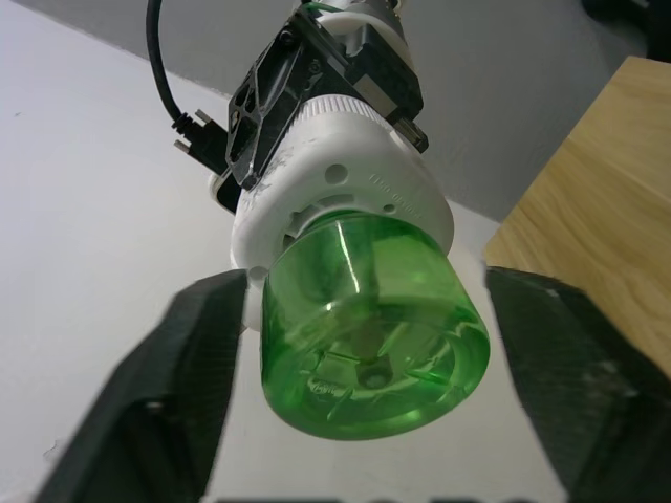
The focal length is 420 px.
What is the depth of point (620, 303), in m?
0.371
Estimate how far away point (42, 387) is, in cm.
27.9
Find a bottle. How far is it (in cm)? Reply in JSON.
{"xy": [367, 345], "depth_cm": 8.3}
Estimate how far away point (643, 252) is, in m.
0.367
